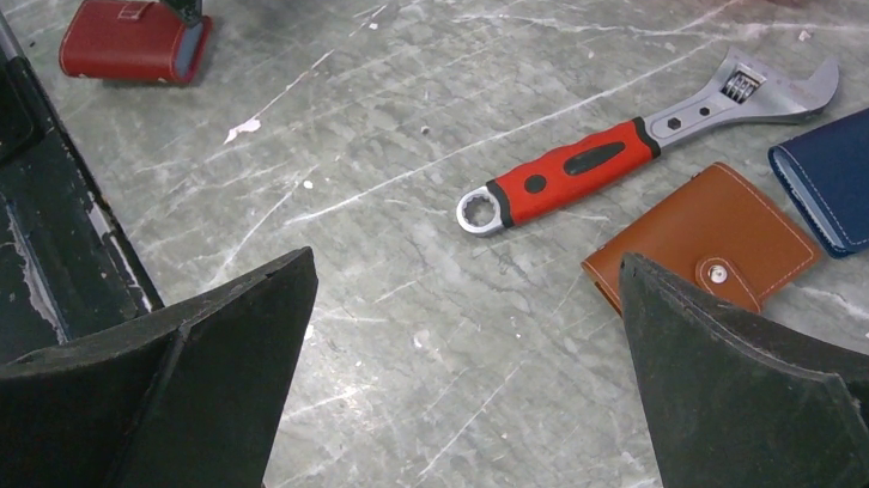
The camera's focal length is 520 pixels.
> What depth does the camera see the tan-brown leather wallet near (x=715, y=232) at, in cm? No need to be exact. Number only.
29
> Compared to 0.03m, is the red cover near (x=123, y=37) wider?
Yes.
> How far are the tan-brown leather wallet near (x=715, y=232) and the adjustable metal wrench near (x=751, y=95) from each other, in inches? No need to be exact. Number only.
4
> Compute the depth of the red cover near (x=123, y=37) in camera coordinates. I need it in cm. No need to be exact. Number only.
43
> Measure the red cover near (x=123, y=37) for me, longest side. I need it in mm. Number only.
119
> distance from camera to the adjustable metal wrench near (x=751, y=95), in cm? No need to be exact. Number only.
33
